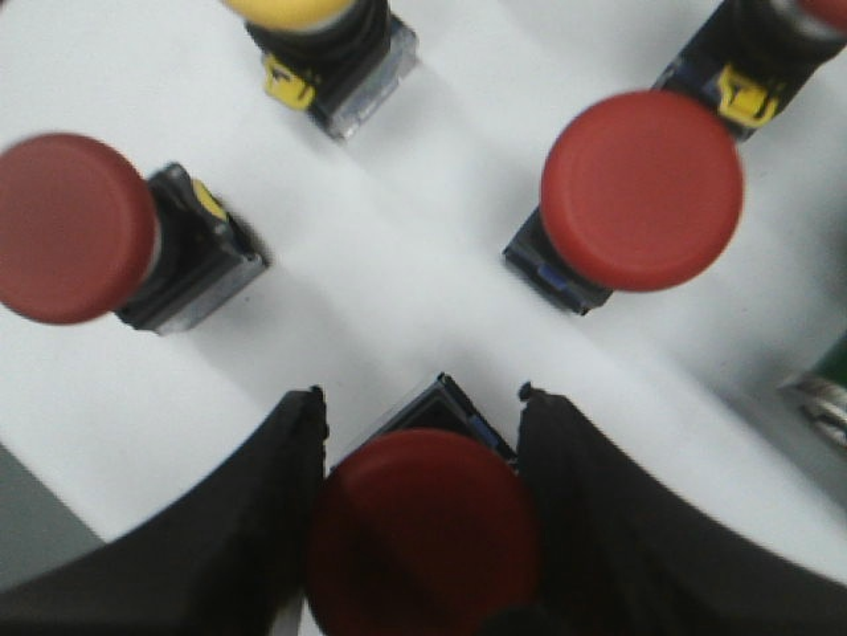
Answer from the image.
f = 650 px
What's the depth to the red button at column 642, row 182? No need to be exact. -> 12cm
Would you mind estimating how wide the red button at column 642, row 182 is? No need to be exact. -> 4cm
